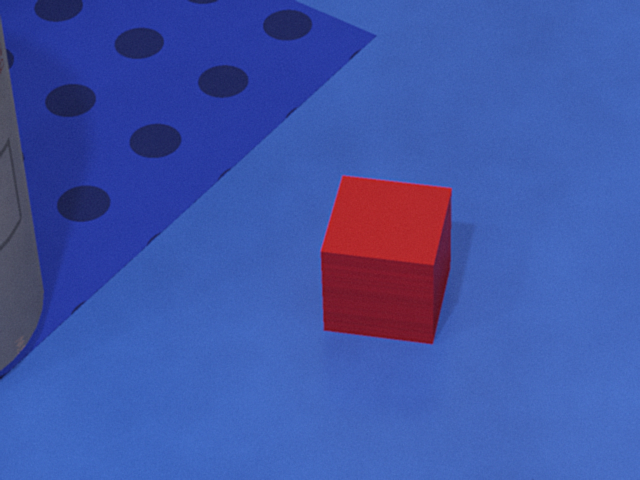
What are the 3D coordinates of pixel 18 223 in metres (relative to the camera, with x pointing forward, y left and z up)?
(0.619, 0.081, 0.004)

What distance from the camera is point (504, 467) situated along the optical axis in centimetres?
61.4

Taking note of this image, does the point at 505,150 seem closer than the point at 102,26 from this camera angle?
Yes

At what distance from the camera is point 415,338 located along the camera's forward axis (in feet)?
2.121

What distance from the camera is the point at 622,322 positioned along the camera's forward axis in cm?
65.1

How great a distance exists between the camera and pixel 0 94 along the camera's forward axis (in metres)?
0.590

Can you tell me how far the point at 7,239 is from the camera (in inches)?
24.16

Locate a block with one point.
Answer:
[386,259]

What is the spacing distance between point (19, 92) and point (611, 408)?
0.222 m

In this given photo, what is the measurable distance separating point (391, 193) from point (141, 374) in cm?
8.6

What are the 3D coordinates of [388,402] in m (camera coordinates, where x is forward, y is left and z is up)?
(0.631, -0.019, -0.044)

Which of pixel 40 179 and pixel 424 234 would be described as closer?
pixel 424 234

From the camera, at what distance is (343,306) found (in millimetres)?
643

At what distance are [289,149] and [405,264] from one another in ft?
0.307

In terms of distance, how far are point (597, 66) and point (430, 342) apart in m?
0.133

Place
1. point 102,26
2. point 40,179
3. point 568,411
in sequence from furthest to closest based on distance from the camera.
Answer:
point 102,26
point 40,179
point 568,411

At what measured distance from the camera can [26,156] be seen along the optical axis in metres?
0.708

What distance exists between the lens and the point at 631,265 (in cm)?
66.7
